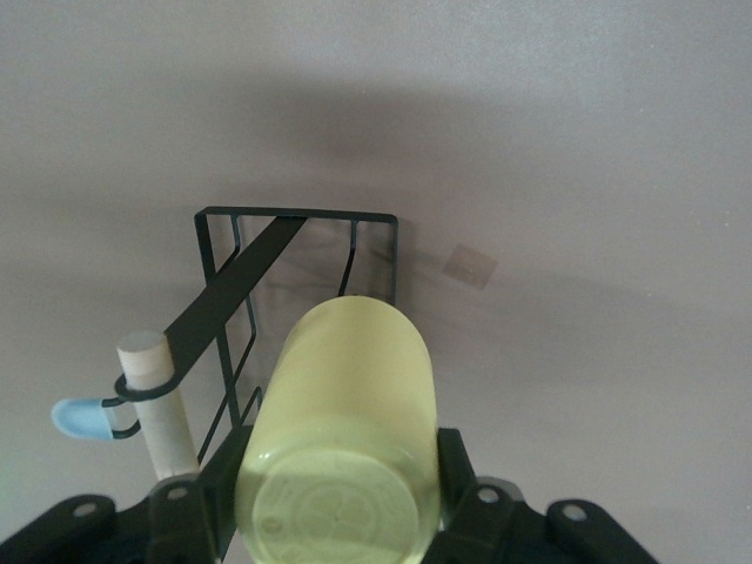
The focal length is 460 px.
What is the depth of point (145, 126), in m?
0.284
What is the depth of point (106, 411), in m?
0.178
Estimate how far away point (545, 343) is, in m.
0.316
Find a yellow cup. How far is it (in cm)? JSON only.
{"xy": [337, 484], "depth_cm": 11.5}
